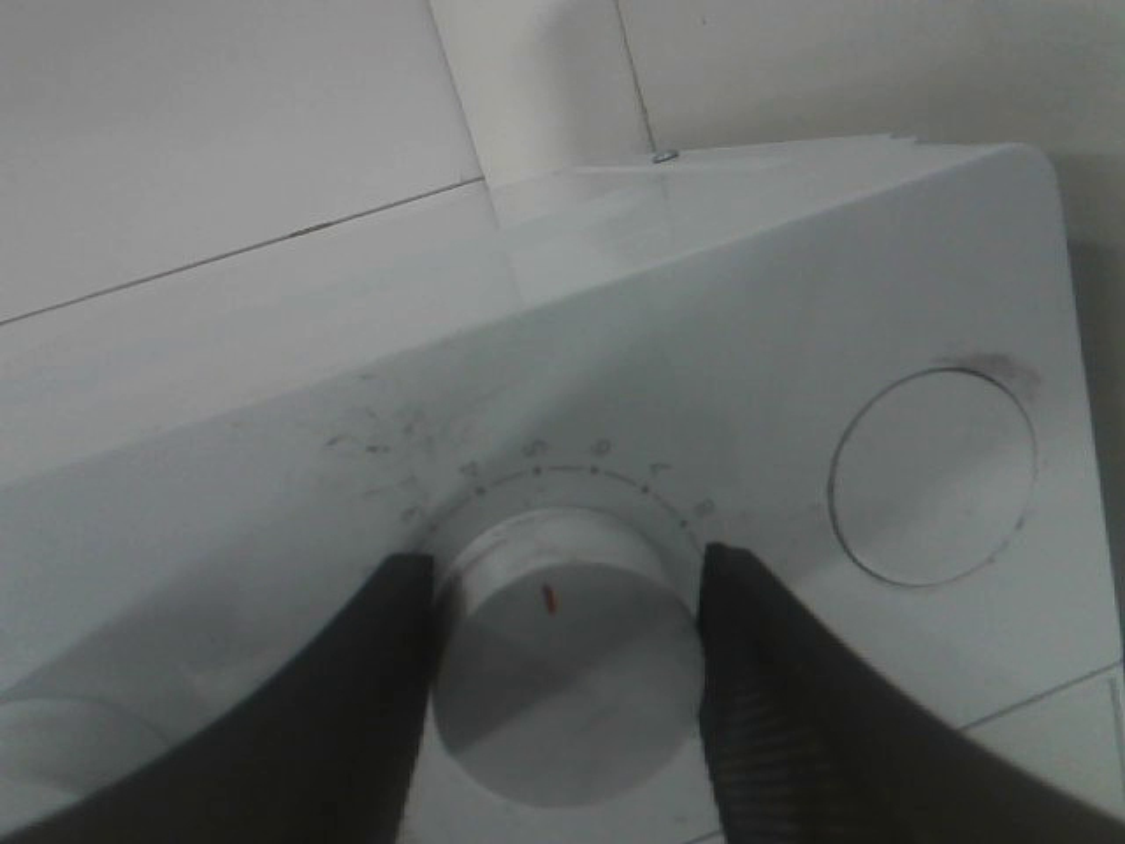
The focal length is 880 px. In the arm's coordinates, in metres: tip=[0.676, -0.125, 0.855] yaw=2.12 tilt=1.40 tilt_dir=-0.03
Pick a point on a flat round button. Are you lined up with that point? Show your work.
Flat round button: at (930, 479)
Spot straight below the gripper: (564, 616)
Offset right in the picture ≈ -0.002 m
Offset up in the picture ≈ -0.009 m (as if seen from straight overhead; perspective puts the point's pixel above the landing spot)
Picture right, in the arm's axes = (cos(yaw), sin(yaw)) = (cos(2.12), sin(2.12)) = (-0.522, 0.853)
Picture up, in the arm's axes = (-sin(yaw), cos(yaw)) = (-0.853, -0.522)
Move = offset right × picture right + offset up × picture up = -0.002 × (-0.522, 0.853) + (-0.009) × (-0.853, -0.522) = (0.009, 0.003) m
Goal = tip + move = (0.676, -0.125) + (0.009, 0.003) = (0.685, -0.122) m
Distance to move = √(0.009² + 0.003²) = 0.009 m
Lined up (within 0.02 m)? 0.009 < 0.02, so yes
